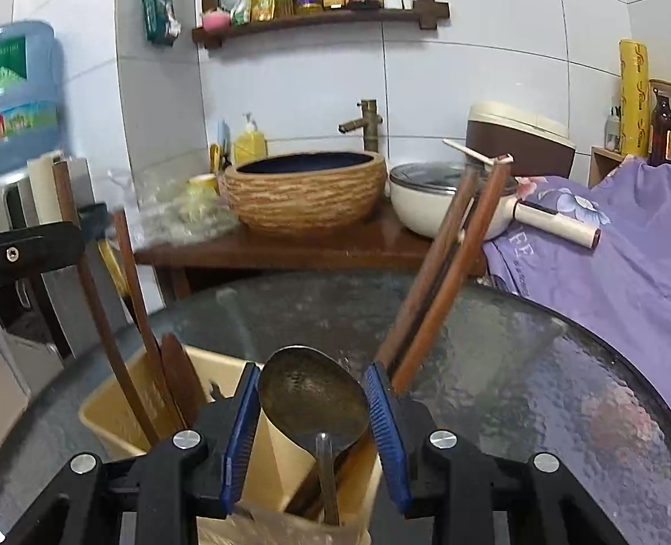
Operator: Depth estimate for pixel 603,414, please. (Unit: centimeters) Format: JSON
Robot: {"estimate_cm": 28.3}
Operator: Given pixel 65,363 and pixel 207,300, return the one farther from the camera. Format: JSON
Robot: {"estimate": "pixel 65,363"}
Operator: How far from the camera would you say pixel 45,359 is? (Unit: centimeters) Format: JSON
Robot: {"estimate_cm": 69.8}
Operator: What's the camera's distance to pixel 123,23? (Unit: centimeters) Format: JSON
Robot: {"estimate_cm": 60.3}
